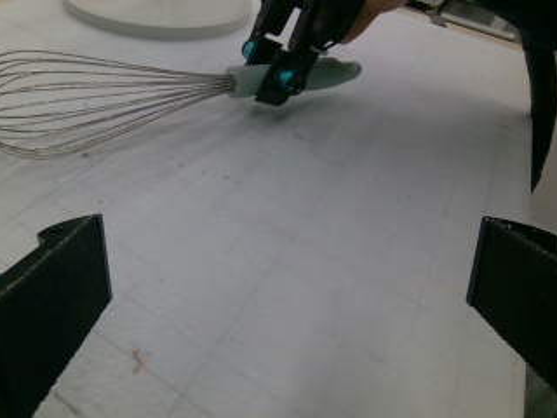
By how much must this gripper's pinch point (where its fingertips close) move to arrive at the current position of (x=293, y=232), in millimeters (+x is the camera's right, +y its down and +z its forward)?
(7, 6, 99)

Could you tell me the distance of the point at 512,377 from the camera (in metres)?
0.177

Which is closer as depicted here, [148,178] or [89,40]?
[148,178]

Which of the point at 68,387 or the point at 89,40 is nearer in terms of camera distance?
the point at 68,387

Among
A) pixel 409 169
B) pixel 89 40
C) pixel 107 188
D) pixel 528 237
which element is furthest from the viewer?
pixel 89 40

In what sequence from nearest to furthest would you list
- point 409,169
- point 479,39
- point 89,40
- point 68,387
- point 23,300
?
point 23,300, point 68,387, point 409,169, point 89,40, point 479,39

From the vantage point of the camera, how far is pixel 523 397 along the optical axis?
0.562ft

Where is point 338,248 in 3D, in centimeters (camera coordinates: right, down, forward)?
(3.2, 2.2, 21.1)

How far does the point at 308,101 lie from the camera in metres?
0.323

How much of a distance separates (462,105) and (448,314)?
0.248 m

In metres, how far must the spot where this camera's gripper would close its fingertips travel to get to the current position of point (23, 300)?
0.071

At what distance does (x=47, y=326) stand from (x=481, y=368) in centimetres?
18.1

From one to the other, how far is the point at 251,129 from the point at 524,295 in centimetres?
22.4

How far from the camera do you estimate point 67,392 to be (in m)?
0.134

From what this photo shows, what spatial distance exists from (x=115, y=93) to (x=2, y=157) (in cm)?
9.8

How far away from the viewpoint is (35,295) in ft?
0.198

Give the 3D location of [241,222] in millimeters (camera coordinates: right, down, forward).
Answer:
(-21, 7, 211)

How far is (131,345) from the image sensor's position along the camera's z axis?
151 mm

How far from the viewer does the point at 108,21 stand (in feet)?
1.140

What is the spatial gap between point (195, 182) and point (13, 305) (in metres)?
0.175

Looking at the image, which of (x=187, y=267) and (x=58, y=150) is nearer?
(x=187, y=267)

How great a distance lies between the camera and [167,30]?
0.354 meters

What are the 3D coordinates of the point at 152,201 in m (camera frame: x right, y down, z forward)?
(-0.072, -0.004, 0.209)

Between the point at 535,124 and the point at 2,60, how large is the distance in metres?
0.472

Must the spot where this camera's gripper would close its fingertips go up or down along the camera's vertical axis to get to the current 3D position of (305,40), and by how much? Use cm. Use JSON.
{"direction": "up", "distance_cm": 11.6}

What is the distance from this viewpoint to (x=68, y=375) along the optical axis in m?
0.138

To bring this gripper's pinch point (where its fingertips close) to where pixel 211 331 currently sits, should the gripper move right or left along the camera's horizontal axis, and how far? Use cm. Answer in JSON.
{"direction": "left", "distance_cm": 3.0}
